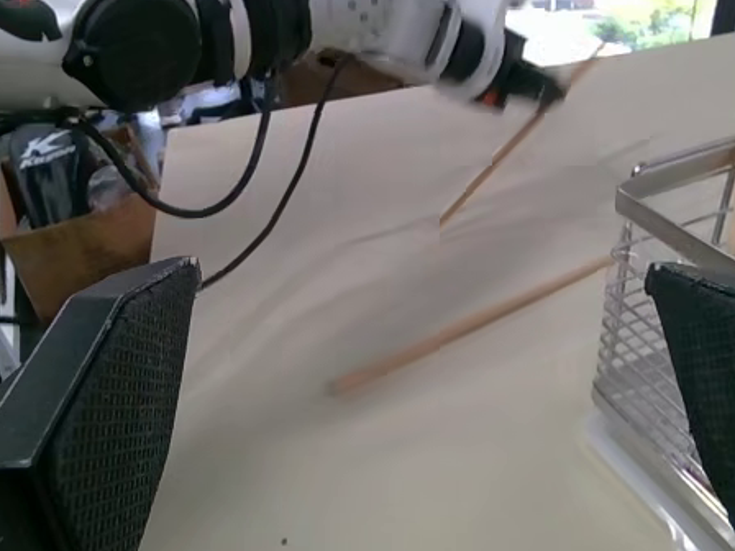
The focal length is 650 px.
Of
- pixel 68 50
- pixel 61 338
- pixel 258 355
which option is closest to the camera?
pixel 61 338

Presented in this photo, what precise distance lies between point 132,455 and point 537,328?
13.98 inches

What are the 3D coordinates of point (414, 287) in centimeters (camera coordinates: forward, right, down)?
(44.4, 3.1, 0.8)

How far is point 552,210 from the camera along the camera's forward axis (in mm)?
505

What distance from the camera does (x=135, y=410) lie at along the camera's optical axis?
0.241 feet

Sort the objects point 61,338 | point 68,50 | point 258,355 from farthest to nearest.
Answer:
point 258,355 > point 68,50 > point 61,338

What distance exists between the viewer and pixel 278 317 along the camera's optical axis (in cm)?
42.8

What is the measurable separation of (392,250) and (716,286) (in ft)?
1.288

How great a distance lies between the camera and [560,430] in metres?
0.343

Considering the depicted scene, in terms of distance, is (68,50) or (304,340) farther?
(304,340)

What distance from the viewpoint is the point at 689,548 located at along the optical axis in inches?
11.34

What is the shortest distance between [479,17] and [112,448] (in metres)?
0.409

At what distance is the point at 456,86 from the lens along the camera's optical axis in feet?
1.424

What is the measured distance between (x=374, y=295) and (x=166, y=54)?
209 mm

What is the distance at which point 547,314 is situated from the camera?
1.354 feet

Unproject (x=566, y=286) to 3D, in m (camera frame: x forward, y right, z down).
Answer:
(0.434, 0.131, 0.006)

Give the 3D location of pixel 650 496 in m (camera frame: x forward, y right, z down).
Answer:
(0.309, 0.130, 0.101)

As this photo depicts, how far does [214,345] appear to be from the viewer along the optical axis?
0.411 meters

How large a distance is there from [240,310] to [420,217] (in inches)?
6.48

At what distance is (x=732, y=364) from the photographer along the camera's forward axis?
8.4cm

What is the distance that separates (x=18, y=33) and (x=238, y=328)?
219 mm

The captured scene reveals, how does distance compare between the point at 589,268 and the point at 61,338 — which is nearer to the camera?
the point at 61,338

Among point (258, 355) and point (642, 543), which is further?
point (258, 355)
